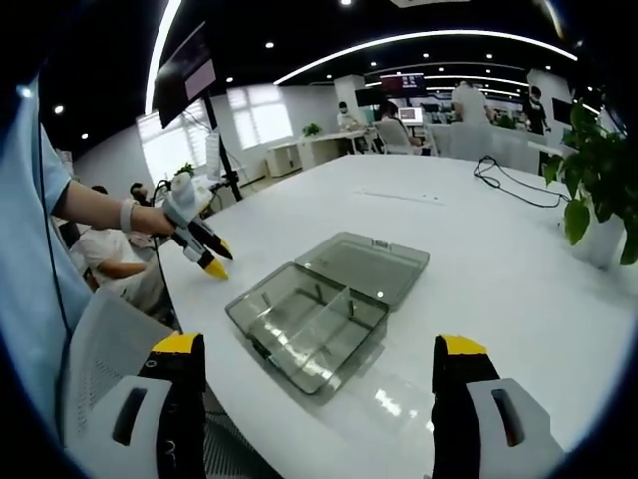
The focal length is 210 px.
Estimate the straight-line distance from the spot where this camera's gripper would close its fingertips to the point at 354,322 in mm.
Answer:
123

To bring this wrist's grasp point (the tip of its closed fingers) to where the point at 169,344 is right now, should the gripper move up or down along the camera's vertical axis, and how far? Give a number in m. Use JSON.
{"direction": "up", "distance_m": 0.017}

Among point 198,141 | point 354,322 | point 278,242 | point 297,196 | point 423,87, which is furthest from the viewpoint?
point 198,141

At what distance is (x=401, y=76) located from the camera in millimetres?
1832

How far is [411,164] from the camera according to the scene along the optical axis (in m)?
0.815

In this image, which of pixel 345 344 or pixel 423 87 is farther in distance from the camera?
pixel 423 87

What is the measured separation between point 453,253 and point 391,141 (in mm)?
2033

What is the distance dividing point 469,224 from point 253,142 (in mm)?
5054

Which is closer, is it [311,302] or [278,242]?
[311,302]

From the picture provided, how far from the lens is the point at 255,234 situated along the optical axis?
51.6 centimetres

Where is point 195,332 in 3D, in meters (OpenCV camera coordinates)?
(-0.191, 0.136, 0.264)

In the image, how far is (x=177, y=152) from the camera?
3.400 m

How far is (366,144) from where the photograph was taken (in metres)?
3.666

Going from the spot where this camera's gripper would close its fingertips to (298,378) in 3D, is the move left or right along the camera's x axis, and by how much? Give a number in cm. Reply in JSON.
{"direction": "left", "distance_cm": 2.6}

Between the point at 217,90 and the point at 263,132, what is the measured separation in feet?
5.365

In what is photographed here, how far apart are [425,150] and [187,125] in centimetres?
451.2

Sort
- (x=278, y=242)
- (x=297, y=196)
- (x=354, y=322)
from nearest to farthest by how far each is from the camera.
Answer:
(x=354, y=322) → (x=278, y=242) → (x=297, y=196)

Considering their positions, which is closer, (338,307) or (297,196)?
(338,307)

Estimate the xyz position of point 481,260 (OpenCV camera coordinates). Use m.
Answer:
(0.258, 0.027, 0.263)

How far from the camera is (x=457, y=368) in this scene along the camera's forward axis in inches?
2.41

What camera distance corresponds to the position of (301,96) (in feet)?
15.512

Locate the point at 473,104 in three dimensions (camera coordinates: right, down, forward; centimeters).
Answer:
(147.3, -134.5, 128.0)

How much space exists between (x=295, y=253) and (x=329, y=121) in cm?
610.2

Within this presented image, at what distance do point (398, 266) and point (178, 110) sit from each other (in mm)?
1135

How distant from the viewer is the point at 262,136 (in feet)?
14.711

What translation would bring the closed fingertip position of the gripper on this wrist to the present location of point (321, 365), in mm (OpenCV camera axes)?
(-2, 66, 71)

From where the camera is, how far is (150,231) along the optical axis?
0.284 m
